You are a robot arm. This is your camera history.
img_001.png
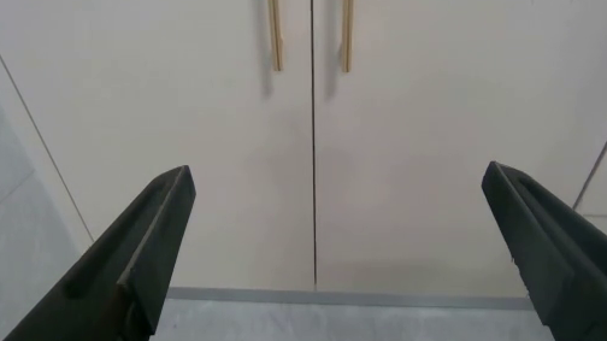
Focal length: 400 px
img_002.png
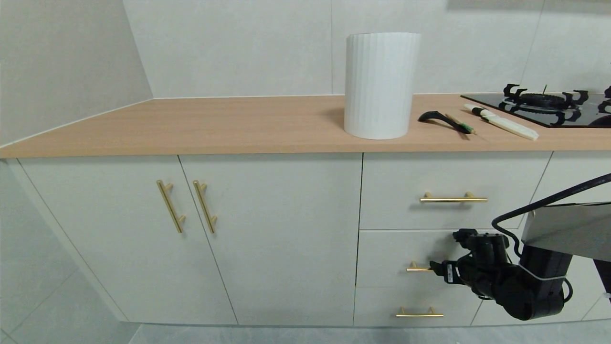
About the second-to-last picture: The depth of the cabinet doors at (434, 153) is 552 millimetres.
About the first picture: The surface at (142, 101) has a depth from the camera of 532 millimetres.
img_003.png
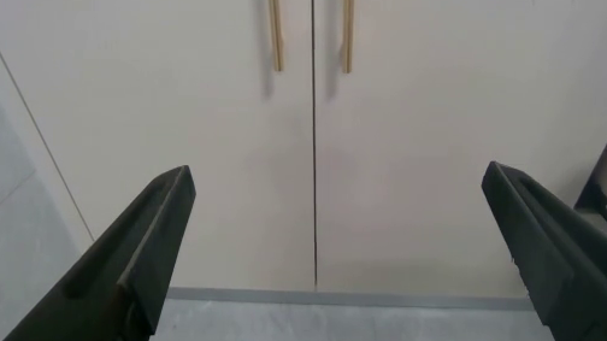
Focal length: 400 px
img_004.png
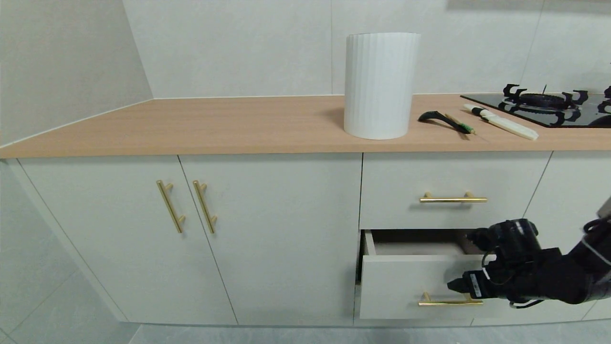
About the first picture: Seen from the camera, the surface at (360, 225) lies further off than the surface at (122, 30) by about 157 millimetres.
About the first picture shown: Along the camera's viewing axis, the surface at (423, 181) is 580 millimetres out.
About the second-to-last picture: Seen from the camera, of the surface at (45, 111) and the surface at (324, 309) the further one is the surface at (324, 309).
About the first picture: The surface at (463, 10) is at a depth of 443 millimetres.
